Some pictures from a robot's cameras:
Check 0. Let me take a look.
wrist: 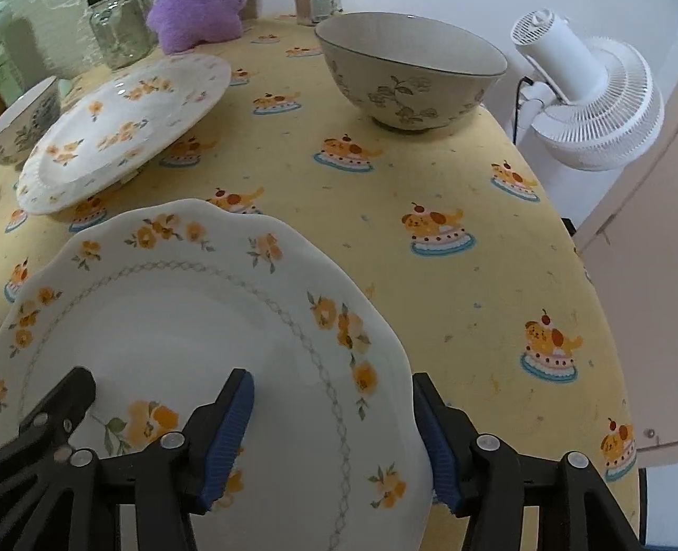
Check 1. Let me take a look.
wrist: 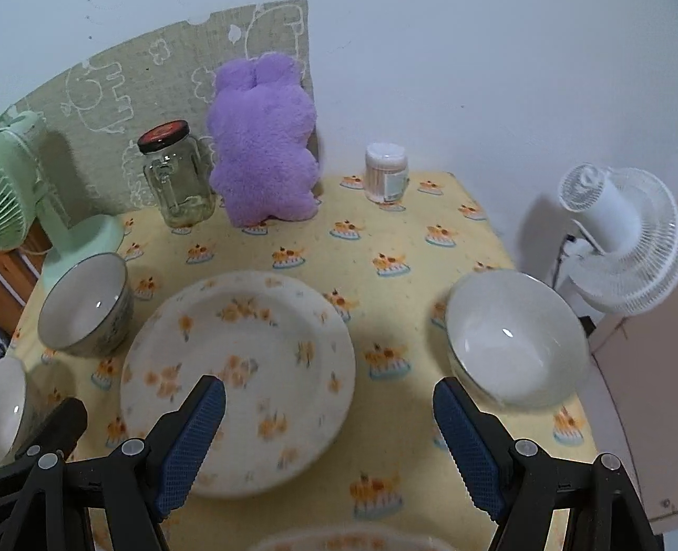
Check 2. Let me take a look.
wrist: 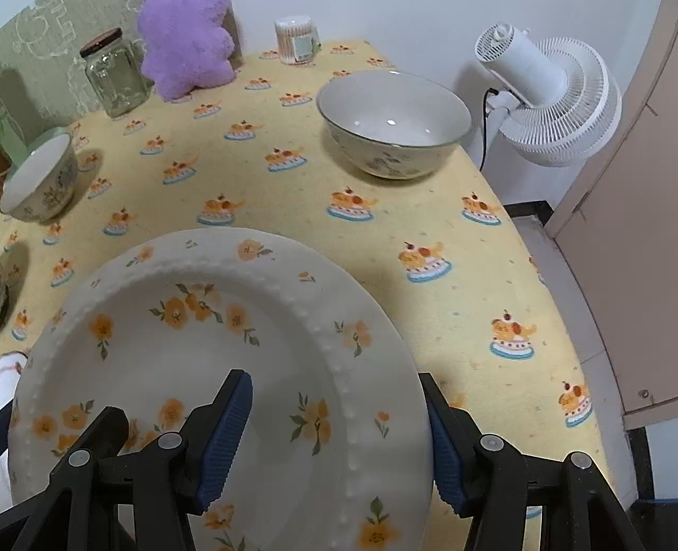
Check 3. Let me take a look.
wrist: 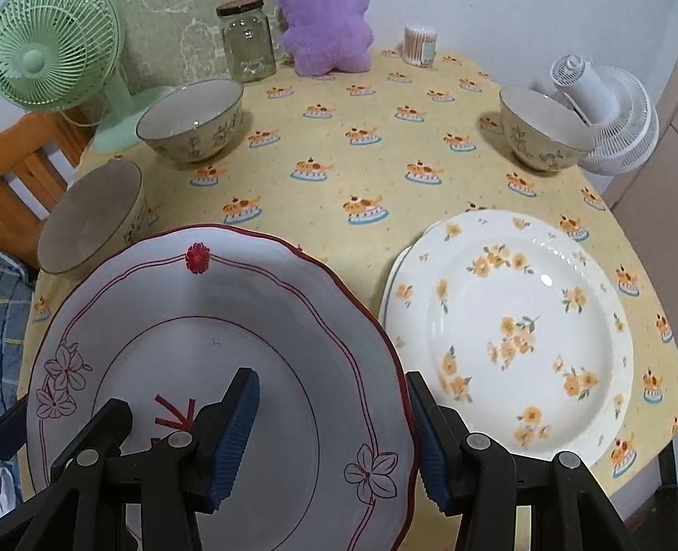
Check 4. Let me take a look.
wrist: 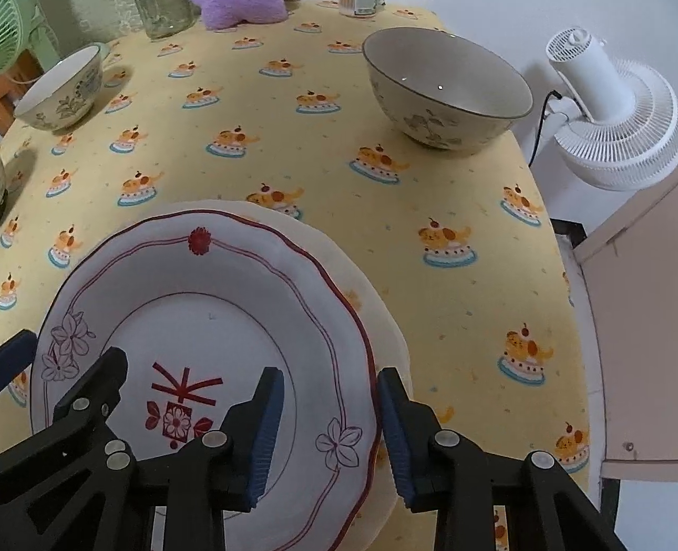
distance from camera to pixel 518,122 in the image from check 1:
449 mm.
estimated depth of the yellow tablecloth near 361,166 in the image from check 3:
321 mm.
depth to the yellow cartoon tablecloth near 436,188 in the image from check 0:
184 mm.
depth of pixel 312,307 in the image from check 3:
113 mm.
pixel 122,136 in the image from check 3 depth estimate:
372 mm.
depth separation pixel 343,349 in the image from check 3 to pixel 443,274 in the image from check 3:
105 mm.
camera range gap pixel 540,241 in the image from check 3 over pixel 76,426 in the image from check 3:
117 mm.
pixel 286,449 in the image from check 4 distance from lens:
120 mm.
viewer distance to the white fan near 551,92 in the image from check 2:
404 mm.
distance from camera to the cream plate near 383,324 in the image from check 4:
136 mm.
